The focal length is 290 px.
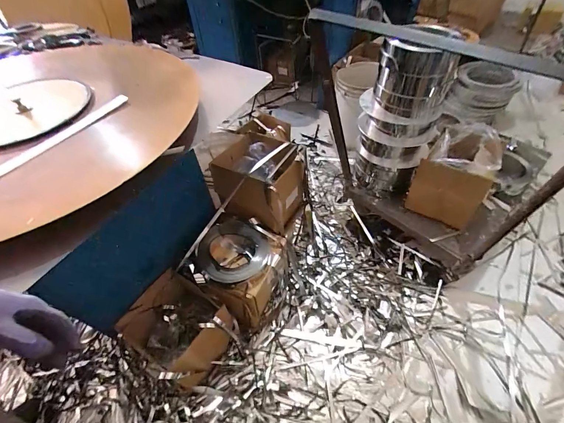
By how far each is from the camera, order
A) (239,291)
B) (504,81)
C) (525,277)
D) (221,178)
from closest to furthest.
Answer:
(239,291) < (221,178) < (525,277) < (504,81)

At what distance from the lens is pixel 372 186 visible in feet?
4.280

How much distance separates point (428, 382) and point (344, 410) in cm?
30.4

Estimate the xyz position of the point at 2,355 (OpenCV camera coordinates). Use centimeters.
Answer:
(-103.7, 53.6, 106.2)

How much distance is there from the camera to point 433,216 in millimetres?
1238

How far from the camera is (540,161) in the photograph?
1.344 meters

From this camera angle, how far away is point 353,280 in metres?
1.200

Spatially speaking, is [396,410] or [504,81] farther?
[504,81]

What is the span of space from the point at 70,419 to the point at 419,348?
1.215 meters

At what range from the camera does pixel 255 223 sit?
100.0 centimetres

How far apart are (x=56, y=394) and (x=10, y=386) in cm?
18.8

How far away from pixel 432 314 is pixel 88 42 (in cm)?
162.2

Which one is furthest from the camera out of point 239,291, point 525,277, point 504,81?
point 504,81

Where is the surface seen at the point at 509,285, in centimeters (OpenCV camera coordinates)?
(94.3, 30.5, 118.6)

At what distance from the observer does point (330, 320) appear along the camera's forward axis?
1.095 metres

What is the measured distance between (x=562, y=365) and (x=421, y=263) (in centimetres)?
54.2

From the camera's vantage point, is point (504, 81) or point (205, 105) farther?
point (504, 81)

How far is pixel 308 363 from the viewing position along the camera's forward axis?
39.59 inches

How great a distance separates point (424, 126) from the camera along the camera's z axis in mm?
1032

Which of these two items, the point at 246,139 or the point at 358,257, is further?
the point at 358,257

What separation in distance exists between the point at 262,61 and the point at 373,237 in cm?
136.8

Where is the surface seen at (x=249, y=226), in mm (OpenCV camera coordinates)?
(-113, 52, 994)

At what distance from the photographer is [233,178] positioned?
0.997 meters
